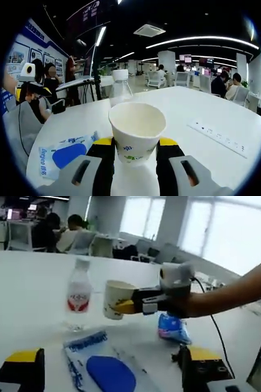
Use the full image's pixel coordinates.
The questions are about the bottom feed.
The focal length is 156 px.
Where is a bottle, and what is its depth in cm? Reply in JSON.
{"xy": [78, 293], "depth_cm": 31.8}
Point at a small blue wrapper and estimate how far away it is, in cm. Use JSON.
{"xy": [174, 327], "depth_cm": 43.0}
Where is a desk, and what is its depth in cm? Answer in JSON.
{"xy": [12, 293], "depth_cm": 44.3}
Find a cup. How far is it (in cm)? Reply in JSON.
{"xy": [115, 299], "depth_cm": 34.6}
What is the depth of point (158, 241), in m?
3.308
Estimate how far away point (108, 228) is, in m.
5.281
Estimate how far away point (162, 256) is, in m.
2.309
